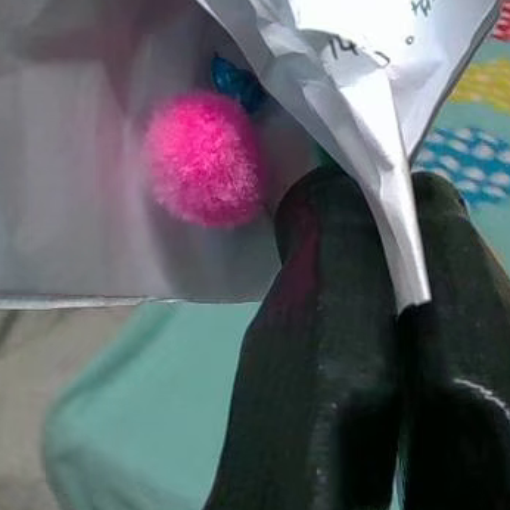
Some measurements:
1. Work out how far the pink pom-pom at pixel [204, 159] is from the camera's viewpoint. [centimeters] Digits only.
10
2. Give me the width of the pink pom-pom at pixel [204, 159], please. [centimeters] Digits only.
2
